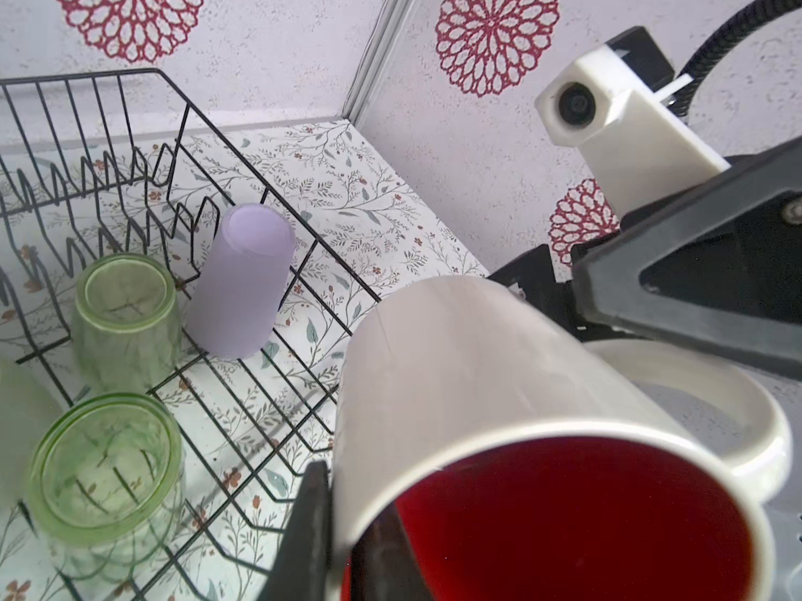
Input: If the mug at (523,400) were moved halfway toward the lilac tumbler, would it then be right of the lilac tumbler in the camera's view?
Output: yes
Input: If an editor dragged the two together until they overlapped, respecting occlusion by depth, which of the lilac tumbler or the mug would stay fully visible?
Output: the mug
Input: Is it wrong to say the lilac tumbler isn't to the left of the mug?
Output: yes
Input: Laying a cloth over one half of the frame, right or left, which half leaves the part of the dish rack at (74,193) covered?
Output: left
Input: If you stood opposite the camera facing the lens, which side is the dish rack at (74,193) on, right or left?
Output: right
